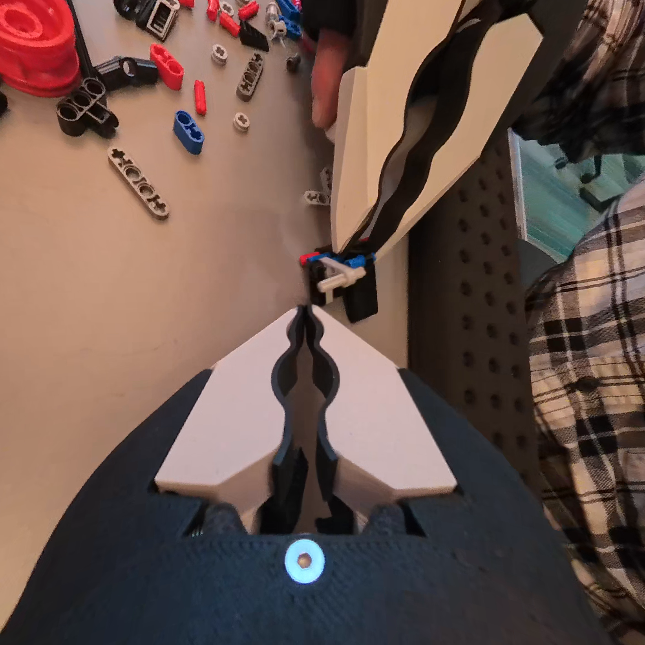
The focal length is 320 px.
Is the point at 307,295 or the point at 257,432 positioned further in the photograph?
the point at 307,295

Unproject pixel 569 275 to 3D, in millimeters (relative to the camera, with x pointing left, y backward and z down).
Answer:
(-195, -265, -36)

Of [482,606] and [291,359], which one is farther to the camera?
[291,359]

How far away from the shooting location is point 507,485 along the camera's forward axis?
0.209 feet

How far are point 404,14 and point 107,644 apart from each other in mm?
166

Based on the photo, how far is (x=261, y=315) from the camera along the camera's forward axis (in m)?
0.146

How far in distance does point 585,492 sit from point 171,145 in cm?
32.2

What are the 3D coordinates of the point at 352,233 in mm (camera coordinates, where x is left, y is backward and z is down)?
(-12, -139, -38)

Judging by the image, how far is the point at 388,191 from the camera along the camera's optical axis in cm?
21.3

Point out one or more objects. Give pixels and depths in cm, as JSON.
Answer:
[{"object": "tabletop", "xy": [134, 291], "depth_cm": 12.0}, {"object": "light grey connector", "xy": [338, 279], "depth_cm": 14.1}]

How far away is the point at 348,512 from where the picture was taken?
14.4cm

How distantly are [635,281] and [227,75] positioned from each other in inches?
11.32

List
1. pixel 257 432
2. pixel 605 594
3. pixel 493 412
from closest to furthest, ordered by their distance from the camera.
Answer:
1. pixel 257 432
2. pixel 493 412
3. pixel 605 594

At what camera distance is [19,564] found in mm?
86

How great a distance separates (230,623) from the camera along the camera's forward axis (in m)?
0.040

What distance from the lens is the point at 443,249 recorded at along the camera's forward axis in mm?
198

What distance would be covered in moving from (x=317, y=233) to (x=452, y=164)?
0.069 metres

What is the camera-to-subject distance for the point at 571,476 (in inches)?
8.79
